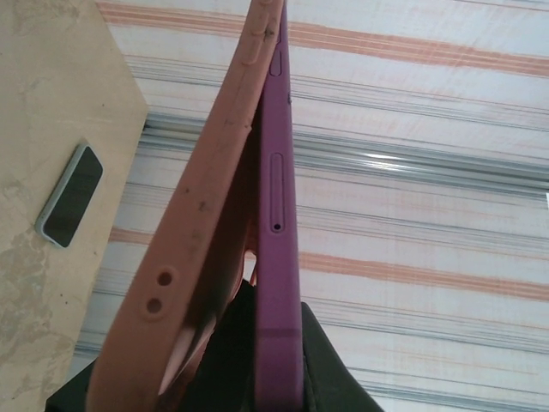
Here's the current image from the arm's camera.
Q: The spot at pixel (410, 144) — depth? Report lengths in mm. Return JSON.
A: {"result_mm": 726}
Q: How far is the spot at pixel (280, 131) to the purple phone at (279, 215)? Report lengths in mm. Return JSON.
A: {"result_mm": 25}
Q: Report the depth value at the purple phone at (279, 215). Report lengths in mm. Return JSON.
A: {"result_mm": 75}
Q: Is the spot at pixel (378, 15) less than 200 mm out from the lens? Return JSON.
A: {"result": false}
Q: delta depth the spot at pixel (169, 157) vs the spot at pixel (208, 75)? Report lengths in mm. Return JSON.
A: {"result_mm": 157}
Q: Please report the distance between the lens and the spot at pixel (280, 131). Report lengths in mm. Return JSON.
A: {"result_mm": 88}
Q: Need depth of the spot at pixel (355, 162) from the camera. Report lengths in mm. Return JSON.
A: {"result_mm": 774}
